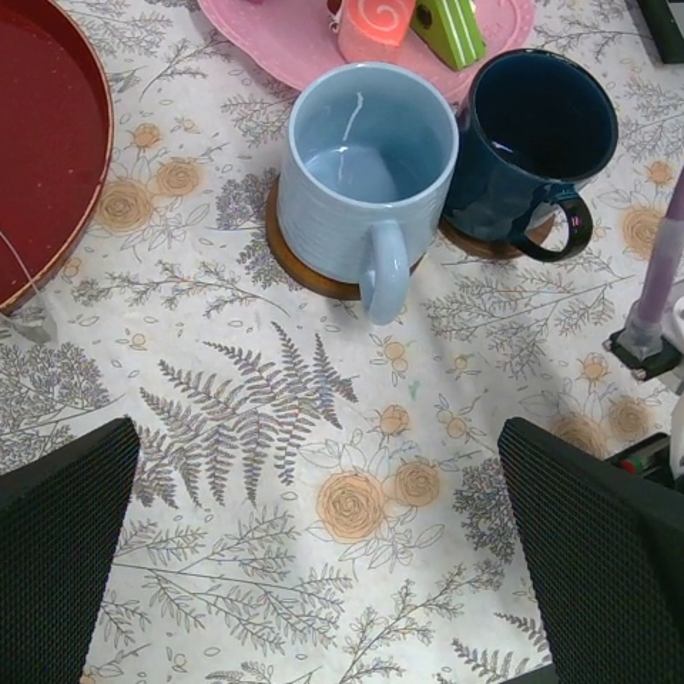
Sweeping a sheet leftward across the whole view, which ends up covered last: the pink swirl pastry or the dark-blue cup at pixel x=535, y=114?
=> the pink swirl pastry
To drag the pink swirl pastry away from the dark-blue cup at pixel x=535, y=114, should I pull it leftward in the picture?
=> yes
